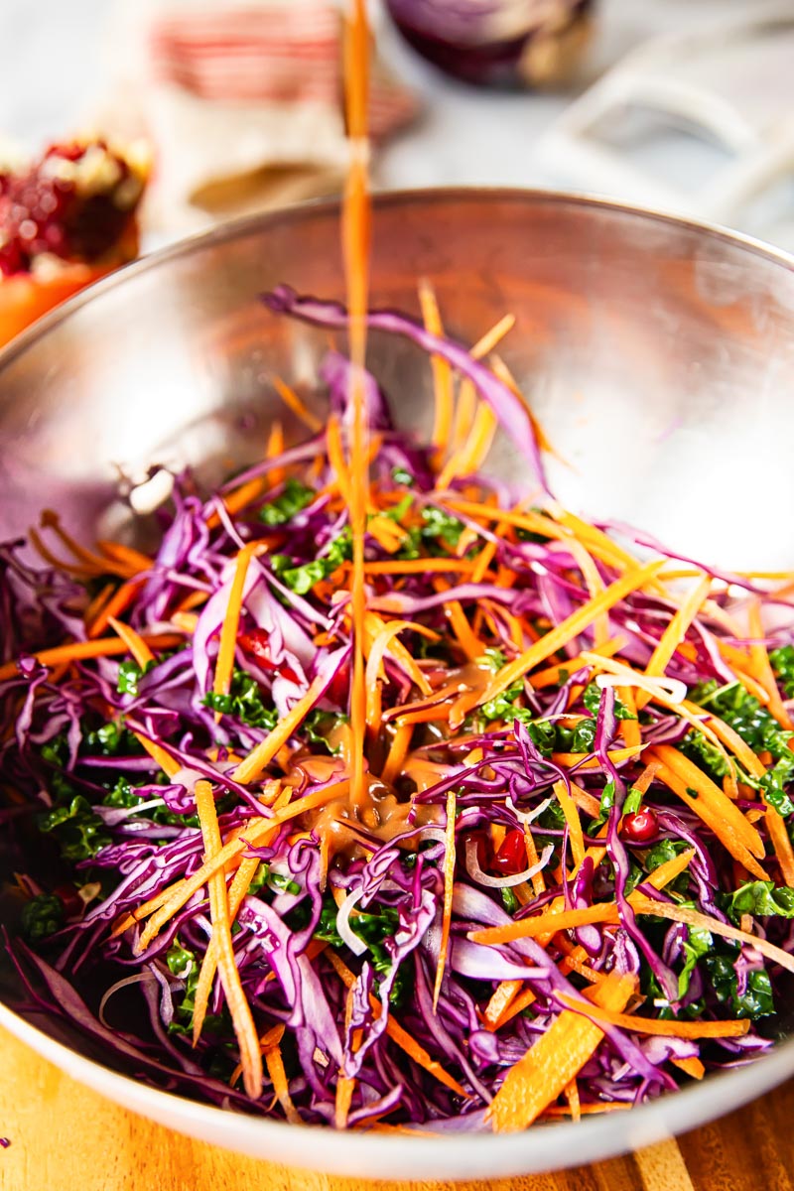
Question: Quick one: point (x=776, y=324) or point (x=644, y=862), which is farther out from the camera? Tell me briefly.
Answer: Given point (x=644, y=862) and point (x=776, y=324), the farther one from the lens is point (x=776, y=324).

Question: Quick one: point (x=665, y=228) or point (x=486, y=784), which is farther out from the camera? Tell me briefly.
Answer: Given point (x=486, y=784) and point (x=665, y=228), the farther one from the lens is point (x=665, y=228).

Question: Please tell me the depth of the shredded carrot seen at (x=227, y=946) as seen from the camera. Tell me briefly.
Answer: Looking through the camera, the shredded carrot seen at (x=227, y=946) is about 37.2 cm away.

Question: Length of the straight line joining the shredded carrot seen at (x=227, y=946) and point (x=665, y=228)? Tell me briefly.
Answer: The estimated distance from point (x=665, y=228) to the shredded carrot seen at (x=227, y=946) is 25.7 cm.

